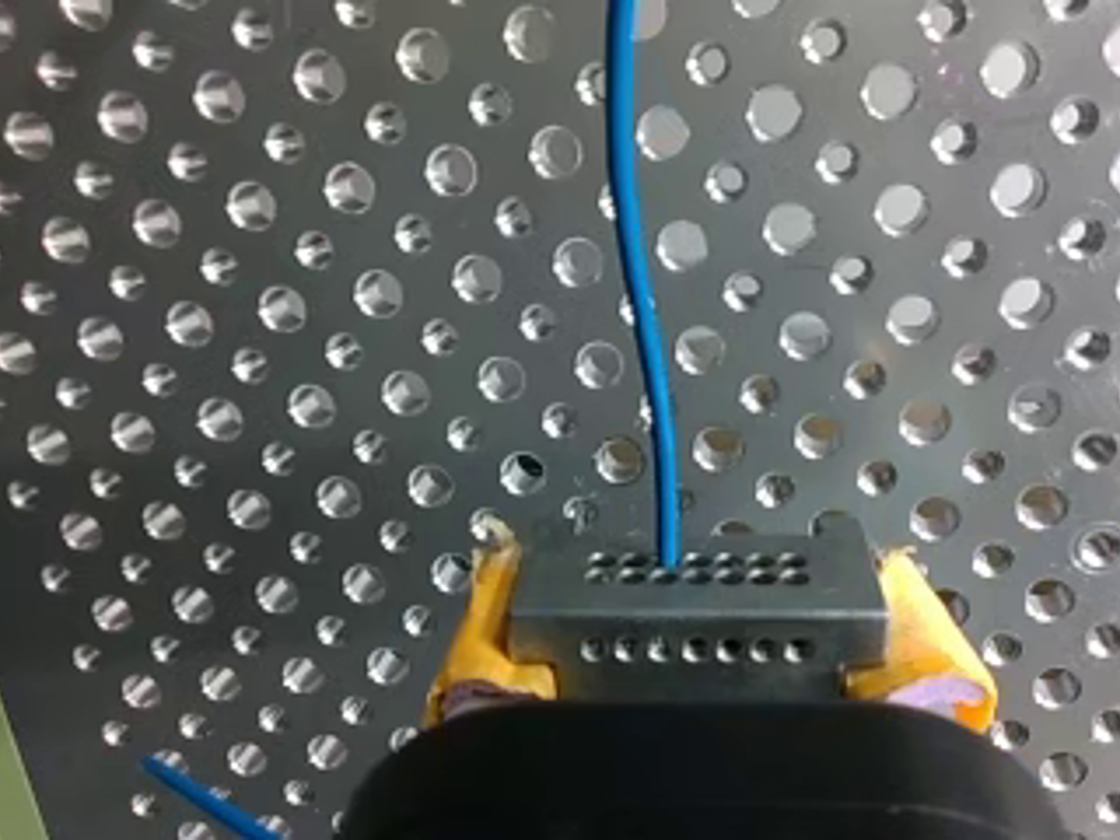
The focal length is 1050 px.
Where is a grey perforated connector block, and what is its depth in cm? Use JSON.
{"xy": [743, 624], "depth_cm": 11.1}
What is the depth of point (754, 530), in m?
0.212
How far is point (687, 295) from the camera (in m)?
0.198
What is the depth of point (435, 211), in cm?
19.8
